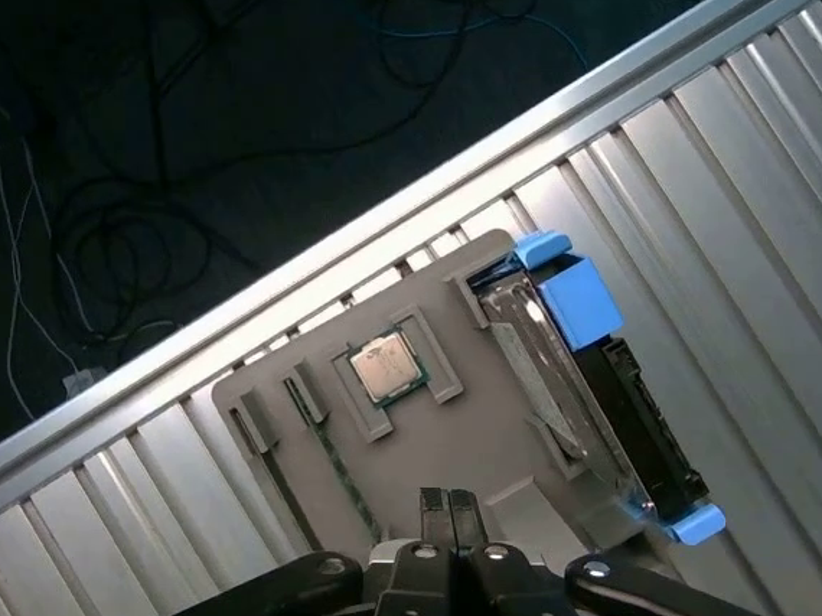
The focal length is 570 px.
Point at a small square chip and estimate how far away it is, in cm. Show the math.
Pixel: (388, 370)
Edge pixels: (372, 340), (402, 394)
Size in pixels = √((402 - 372)² + (394 - 340)²) = 62 px
Physical size ≈ 3.6 cm
Depth = focal length × physical size / size in pixels = 570 × 3.6 / 62 = 33.1 cm
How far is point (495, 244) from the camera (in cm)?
34.7
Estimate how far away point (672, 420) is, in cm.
34.7
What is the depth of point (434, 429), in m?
0.34
